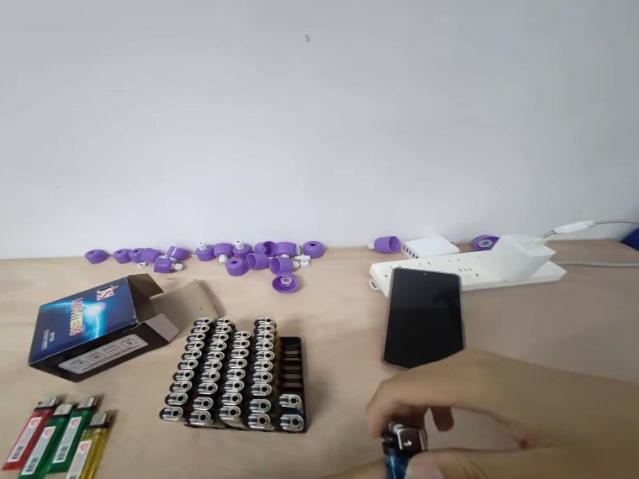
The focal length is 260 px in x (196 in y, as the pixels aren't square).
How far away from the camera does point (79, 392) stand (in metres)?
0.243

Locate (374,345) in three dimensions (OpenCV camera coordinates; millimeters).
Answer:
(62, 166, 319)

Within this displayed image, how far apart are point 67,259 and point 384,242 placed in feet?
2.191

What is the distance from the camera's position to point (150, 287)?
1.228 feet

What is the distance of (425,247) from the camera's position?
47.3 cm

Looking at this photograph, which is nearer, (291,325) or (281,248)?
(291,325)

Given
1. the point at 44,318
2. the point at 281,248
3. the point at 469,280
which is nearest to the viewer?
the point at 44,318

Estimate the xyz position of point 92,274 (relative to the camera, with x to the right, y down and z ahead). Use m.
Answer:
(-0.481, 0.096, 0.455)

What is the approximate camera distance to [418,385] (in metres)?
0.151

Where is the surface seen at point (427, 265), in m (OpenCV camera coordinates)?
(0.152, 0.053, 0.432)

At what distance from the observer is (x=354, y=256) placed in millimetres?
490

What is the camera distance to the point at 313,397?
266 mm

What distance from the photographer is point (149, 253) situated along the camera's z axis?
46.0 cm

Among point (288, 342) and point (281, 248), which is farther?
point (281, 248)

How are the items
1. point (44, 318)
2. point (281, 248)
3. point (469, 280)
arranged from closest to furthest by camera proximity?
1. point (44, 318)
2. point (469, 280)
3. point (281, 248)

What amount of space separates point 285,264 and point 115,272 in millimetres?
377

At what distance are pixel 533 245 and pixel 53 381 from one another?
2.121 feet

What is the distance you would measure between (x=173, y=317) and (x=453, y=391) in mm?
357

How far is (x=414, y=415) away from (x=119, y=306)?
33.0 cm

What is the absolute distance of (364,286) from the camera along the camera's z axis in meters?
0.425

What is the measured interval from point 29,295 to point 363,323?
642mm

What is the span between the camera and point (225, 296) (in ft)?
1.277
